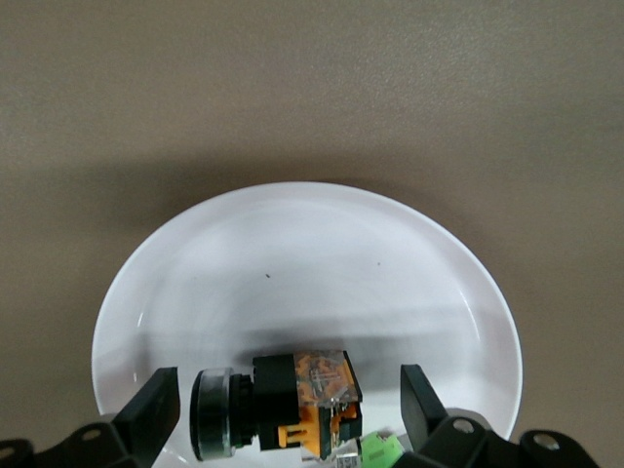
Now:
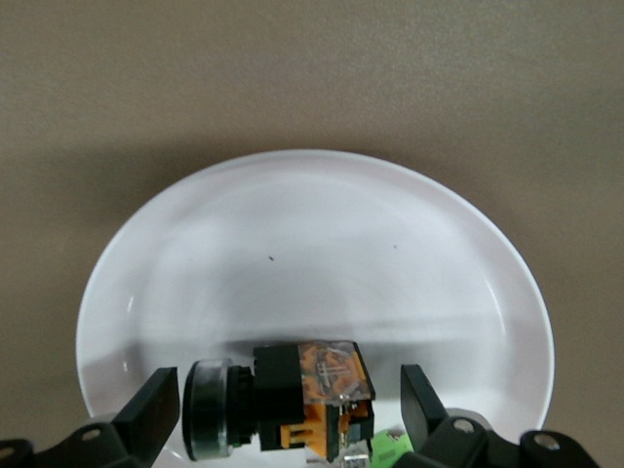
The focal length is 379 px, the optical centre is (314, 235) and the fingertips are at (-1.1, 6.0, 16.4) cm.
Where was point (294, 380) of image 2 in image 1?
[290, 386]
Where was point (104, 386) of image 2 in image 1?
[115, 385]
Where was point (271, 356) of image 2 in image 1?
[269, 365]
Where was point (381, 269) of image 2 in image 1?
[367, 283]
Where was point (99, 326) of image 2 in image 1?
[113, 333]
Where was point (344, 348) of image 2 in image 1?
[335, 357]
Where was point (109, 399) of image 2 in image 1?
[119, 398]
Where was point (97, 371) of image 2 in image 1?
[109, 372]
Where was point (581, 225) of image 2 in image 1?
[543, 242]
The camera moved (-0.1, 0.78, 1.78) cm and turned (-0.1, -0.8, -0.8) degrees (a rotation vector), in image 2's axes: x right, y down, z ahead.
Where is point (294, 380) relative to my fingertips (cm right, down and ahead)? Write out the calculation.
Match in image 1: (290, 386)
Lens distortion: small
Corrected for the turn = (290, 386) rotated by (0.1, 0.8, 0.8) degrees = (293, 385)
Shift in y = 385 - 380 = 5 px, too small to triangulate
Estimated depth ~ 13.7 cm
Right of the camera = (x - centre x) * depth / focal length = (294 - 314) * 13.7 / 379 = -0.7 cm
Down from the camera = (y - centre y) * depth / focal length = (380 - 235) * 13.7 / 379 = 5.2 cm
From the fingertips = (right, down, depth) - fingertips = (-0.7, 5.2, 13.7) - (-1.1, 6.0, 16.4) = (0.4, -0.8, -2.7) cm
Would closing now pinch that exact spot? maybe
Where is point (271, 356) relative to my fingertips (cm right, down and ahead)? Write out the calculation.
Match in image 1: (269, 365)
Lens distortion: small
Corrected for the turn = (269, 365) rotated by (0.1, 0.8, 0.8) degrees = (273, 363)
Shift in y = 363 - 356 = 7 px, too small to triangulate
Estimated depth ~ 15.1 cm
Right of the camera = (x - centre x) * depth / focal length = (271 - 314) * 15.1 / 379 = -1.7 cm
Down from the camera = (y - centre y) * depth / focal length = (356 - 235) * 15.1 / 379 = 4.8 cm
From the fingertips = (right, down, depth) - fingertips = (-1.7, 4.8, 15.1) - (-1.1, 6.0, 16.4) = (-0.6, -1.2, -1.3) cm
Would closing now pinch that exact spot? maybe
